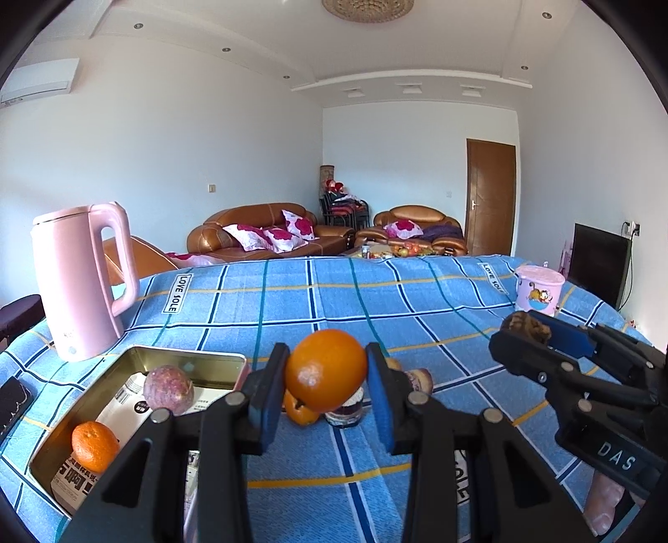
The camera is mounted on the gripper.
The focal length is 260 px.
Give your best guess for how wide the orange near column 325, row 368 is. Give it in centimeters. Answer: 3.6 cm
